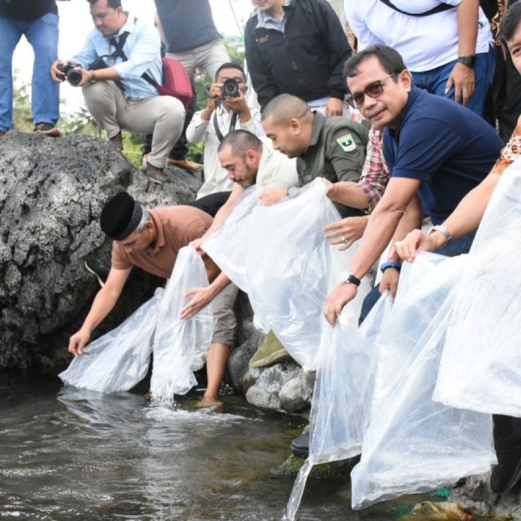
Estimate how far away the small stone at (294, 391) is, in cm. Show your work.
Endpoints: (298, 369), (298, 413)
Physical size ≈ 26.8 cm
Size in the image = 413 - 369 = 44 px
Focal length ≈ 800 px
Depth = focal length * physical size / size in the image = 800 * 26.8 / 44 = 487.3 cm
